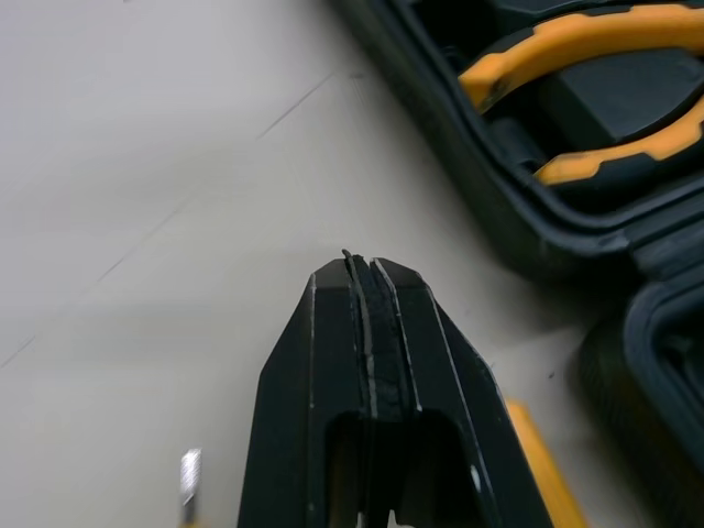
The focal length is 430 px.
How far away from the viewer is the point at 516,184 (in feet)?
0.364

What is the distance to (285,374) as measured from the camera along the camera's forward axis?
61 mm

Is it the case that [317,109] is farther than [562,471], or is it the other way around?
[317,109]

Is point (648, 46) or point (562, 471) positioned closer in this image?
point (562, 471)

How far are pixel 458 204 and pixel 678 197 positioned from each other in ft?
0.178

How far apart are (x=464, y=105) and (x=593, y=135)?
0.121ft

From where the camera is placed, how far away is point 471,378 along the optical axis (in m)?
0.061

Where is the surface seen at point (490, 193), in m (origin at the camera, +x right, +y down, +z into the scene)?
(0.037, -0.019, 0.116)

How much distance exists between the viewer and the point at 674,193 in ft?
0.343

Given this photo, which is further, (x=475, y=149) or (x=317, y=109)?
(x=317, y=109)

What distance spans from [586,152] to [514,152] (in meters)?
0.020

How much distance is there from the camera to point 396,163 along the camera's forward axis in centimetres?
13.8

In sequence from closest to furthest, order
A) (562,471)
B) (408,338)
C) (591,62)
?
(408,338) < (562,471) < (591,62)

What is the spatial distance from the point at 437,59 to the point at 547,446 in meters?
0.107

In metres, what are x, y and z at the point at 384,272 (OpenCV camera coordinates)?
(0.006, 0.002, 0.082)

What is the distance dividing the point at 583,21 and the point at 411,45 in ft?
0.171

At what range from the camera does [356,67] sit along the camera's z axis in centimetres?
15.6

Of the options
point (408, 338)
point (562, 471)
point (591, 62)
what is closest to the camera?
point (408, 338)

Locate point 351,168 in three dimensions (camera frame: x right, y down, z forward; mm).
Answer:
(-1, -31, 140)

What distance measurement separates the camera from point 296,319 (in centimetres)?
7.0

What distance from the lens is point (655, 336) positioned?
94 mm

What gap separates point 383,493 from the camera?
0.200 feet

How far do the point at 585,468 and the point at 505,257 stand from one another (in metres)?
0.055
